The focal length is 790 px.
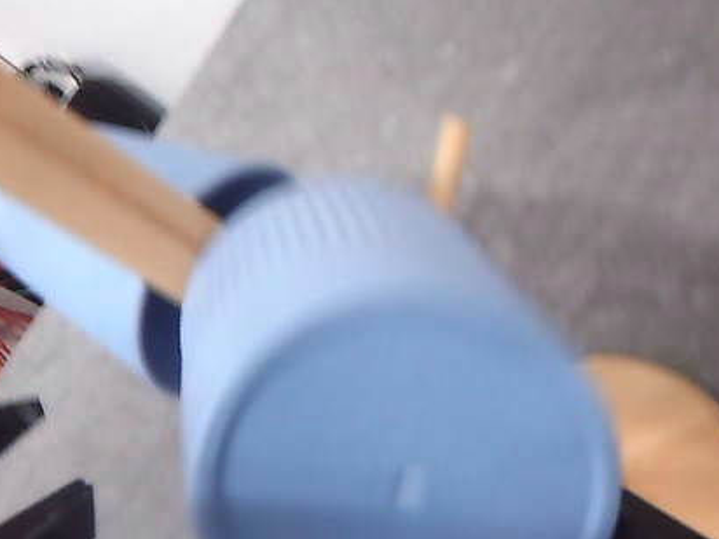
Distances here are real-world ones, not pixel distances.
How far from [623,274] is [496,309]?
326 mm

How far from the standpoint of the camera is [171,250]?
198mm

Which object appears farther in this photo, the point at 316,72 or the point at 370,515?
the point at 316,72

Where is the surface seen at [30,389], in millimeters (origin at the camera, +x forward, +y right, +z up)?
(784, -332, -121)

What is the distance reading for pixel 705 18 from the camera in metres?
0.454

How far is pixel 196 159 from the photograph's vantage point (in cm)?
24.9

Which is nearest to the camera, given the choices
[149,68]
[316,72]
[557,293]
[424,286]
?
[424,286]

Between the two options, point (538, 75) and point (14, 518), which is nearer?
point (14, 518)

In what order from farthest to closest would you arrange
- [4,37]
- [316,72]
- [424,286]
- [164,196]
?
1. [4,37]
2. [316,72]
3. [164,196]
4. [424,286]

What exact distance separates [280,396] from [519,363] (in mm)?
28

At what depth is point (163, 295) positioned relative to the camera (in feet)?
0.755

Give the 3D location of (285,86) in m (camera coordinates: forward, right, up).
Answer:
(0.765, -0.071, 0.175)

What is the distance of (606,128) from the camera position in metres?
0.458

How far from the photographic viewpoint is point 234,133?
78.5cm

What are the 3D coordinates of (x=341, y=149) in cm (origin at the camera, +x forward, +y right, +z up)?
(63.7, -1.5, 9.6)

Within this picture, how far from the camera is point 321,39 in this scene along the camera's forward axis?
2.512ft

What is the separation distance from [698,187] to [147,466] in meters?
0.416

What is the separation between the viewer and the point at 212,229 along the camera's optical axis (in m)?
0.207

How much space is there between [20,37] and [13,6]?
0.461ft

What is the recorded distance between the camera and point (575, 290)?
1.345 feet

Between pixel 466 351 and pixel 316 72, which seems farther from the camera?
pixel 316 72

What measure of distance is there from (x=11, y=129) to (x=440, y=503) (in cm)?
12.7

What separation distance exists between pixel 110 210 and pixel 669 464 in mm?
241
